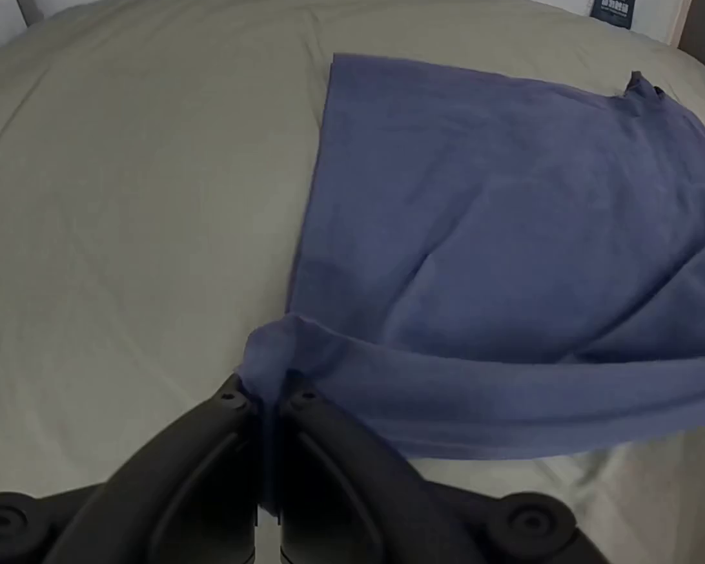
spatial distance pixel <38, 480> to pixel <80, 400> (mm): 62
pixel <211, 403> z distance from camera (mm): 90
point-to-point distance pixel <348, 93>–pixel <175, 205> (mm): 210
camera-to-pixel <80, 400> distance (mm): 178
range to pixel <235, 230> (mm): 256
pixel <38, 480> camera range (mm): 146
distance from camera to pixel <485, 199> (mm): 275
